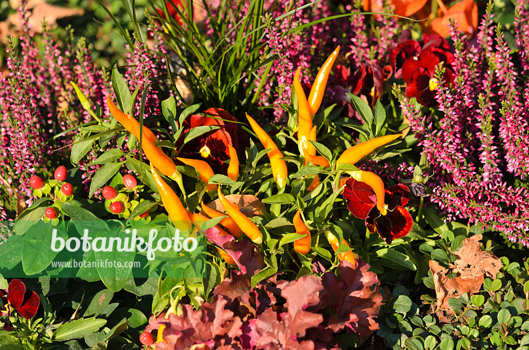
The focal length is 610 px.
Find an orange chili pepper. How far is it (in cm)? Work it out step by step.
Location: (302, 113)
Edges: (299, 68), (303, 155)
Size in the image = √((303 − 299)² + (155 − 68)²) = 87 px
Real size ≈ 7.1 cm
Distance = focal length × real size ÷ size in the image = 610 × 7.1 ÷ 87 = 49.8 cm
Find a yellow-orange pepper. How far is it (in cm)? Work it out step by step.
Location: (271, 154)
Edges: (246, 113), (285, 184)
Size in the image = √((285 − 246)² + (184 − 113)²) = 81 px
Real size ≈ 6.7 cm
Distance = focal length × real size ÷ size in the image = 610 × 6.7 ÷ 81 = 50.5 cm
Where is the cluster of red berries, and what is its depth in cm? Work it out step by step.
Location: (64, 188)
Edges: (48, 218), (58, 167)
Size in the image = √((58 − 48)² + (218 − 167)²) = 52 px
Real size ≈ 4.3 cm
Distance = focal length × real size ÷ size in the image = 610 × 4.3 ÷ 52 = 50.4 cm
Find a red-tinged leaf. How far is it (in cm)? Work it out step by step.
Location: (356, 300)
Edges: (359, 259), (360, 339)
Size in the image = √((360 − 359)² + (339 − 259)²) = 80 px
Real size ≈ 6.0 cm
Distance = focal length × real size ÷ size in the image = 610 × 6.0 ÷ 80 = 45.8 cm
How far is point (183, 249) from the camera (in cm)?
47.1
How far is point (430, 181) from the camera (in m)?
0.537
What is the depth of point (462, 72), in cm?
54.3
